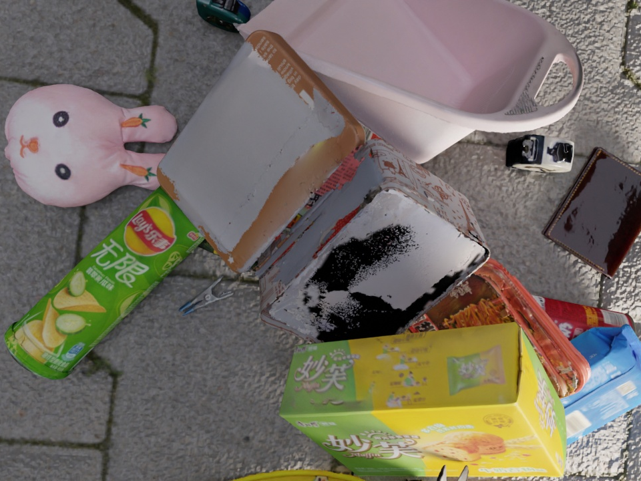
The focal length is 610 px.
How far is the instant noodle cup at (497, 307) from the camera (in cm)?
61.6
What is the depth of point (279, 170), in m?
0.47
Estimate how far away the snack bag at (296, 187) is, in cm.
63.4
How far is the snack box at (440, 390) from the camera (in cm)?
53.9
